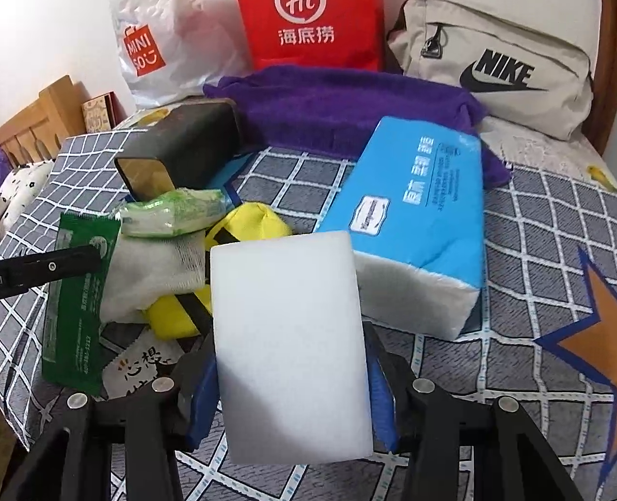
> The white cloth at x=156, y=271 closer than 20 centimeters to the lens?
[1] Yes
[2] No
1
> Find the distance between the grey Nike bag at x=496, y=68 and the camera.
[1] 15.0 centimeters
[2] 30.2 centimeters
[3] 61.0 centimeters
2
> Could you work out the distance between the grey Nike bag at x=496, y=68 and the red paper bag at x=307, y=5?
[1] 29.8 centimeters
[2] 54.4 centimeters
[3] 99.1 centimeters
1
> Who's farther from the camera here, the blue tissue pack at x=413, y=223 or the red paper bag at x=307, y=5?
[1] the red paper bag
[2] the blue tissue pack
1
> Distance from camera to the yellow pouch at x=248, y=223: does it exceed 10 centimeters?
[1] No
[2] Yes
2
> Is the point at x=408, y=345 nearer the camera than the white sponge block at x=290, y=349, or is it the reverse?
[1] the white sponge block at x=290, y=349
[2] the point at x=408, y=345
1
